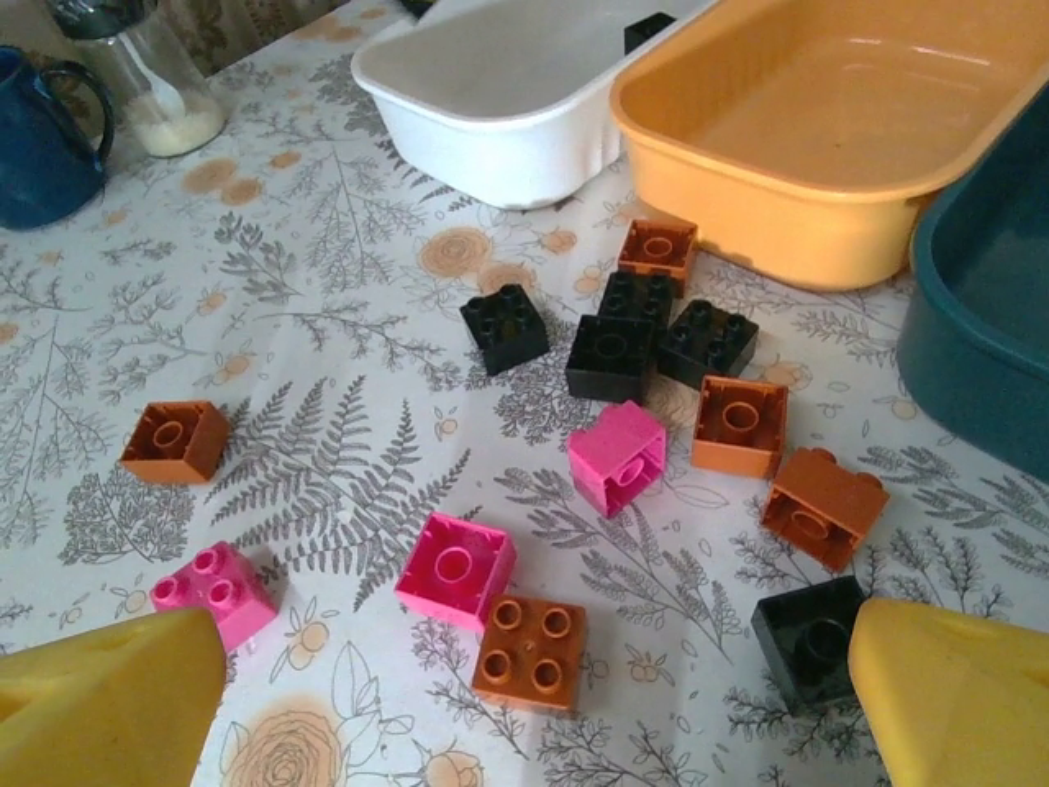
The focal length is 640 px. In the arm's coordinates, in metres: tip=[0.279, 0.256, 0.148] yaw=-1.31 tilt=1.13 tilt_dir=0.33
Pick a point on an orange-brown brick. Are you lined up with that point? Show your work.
Orange-brown brick: pixel (533, 643)
Where the gripper would land, going straight down: (597, 778)
Error right in the image ≈ -0.015 m
Error up in the image ≈ 0.035 m
Image right, in the arm's axes = (cos(yaw), sin(yaw)) = (cos(-1.31), sin(-1.31)) = (0.258, -0.966)
Image up, in the arm's axes = (-sin(yaw), cos(yaw)) = (0.966, 0.258)
Move = error right * image right + error up * image up = -0.015 * (0.258, -0.966) + 0.035 * (0.966, 0.258) = (0.030, 0.024) m
Target = tip + move = (0.279, 0.256) + (0.030, 0.024) = (0.309, 0.280) m
Distance to move = sqrt(0.030^2 + 0.024^2) = 0.038 m
Lined up (within 0.02 m)? 0.038 >= 0.02, so no
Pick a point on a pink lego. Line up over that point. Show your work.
Pink lego: pixel (461, 561)
Where the gripper would land, going straight down: (597, 778)
Error right in the image ≈ -0.040 m
Error up in the image ≈ 0.066 m
Image right, in the arm's axes = (cos(yaw), sin(yaw)) = (cos(-1.31), sin(-1.31)) = (0.258, -0.966)
Image up, in the arm's axes = (-sin(yaw), cos(yaw)) = (0.966, 0.258)
Move = error right * image right + error up * image up = -0.040 * (0.258, -0.966) + 0.066 * (0.966, 0.258) = (0.053, 0.056) m
Target = tip + move = (0.279, 0.256) + (0.053, 0.056) = (0.332, 0.312) m
Distance to move = sqrt(0.053^2 + 0.056^2) = 0.077 m
Already lined up (within 0.02 m)? 0.077 >= 0.02, so no
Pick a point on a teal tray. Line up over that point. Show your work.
Teal tray: pixel (974, 340)
Where the gripper would land, going straight down: (597, 778)
Error right in the image ≈ 0.130 m
Error up in the image ≈ 0.103 m
Image right, in the arm's axes = (cos(yaw), sin(yaw)) = (cos(-1.31), sin(-1.31)) = (0.258, -0.966)
Image up, in the arm's axes = (-sin(yaw), cos(yaw)) = (0.966, 0.258)
Move = error right * image right + error up * image up = 0.130 * (0.258, -0.966) + 0.103 * (0.966, 0.258) = (0.133, -0.099) m
Target = tip + move = (0.279, 0.256) + (0.133, -0.099) = (0.412, 0.157) m
Distance to move = sqrt(0.133^2 + (-0.099)^2) = 0.166 m
Already lined up (within 0.02 m)? 0.166 >= 0.02, so no
